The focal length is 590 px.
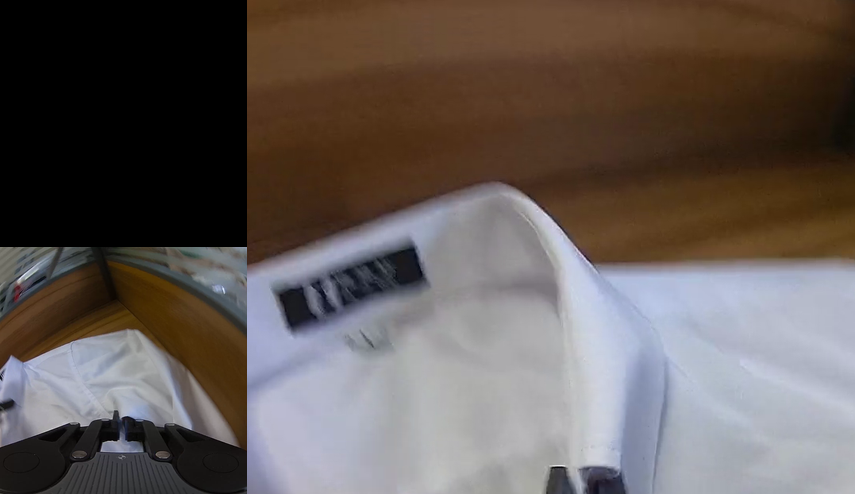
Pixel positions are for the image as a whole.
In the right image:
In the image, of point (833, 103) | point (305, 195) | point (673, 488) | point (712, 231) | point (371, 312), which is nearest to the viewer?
point (673, 488)

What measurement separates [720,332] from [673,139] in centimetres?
14.5

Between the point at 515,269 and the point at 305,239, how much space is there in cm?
11.4

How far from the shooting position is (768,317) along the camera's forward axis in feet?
0.804

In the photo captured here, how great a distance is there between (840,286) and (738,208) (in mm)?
81

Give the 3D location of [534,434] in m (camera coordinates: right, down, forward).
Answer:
(-0.006, 0.061, 0.189)

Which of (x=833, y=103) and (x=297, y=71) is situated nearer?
(x=297, y=71)

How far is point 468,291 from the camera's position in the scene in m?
0.227

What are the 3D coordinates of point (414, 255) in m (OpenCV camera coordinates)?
(-0.051, 0.002, 0.221)

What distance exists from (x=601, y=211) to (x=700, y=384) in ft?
0.387

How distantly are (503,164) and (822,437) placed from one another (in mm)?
199

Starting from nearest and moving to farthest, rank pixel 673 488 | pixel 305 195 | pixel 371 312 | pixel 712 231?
pixel 673 488 < pixel 371 312 < pixel 305 195 < pixel 712 231

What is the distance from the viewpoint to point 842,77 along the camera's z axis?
1.209 feet

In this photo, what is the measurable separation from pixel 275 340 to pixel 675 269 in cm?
17.3

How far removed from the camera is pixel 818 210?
1.117ft

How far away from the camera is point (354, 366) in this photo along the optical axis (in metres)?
0.208

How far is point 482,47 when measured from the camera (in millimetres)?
258

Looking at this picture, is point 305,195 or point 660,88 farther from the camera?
point 660,88

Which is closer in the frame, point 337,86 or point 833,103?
point 337,86

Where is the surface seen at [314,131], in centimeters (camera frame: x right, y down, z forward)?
(-10.4, -5.4, 24.5)

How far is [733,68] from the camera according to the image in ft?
1.071

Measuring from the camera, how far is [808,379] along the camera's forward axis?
222mm

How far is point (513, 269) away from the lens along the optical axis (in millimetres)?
224
